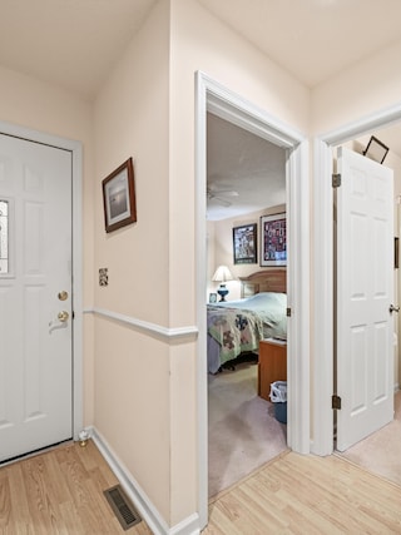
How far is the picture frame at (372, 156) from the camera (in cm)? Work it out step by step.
Edge pixels: (366, 143), (388, 154)
Real size ≈ 19.8 cm
Size in pixels = √((388 − 366)² + (154 − 143)²) = 25 px
Focal length ≈ 280 px
Distance from the camera = focal length × real size / size in pixels = 280 × 19.8 / 25 = 221.8 cm
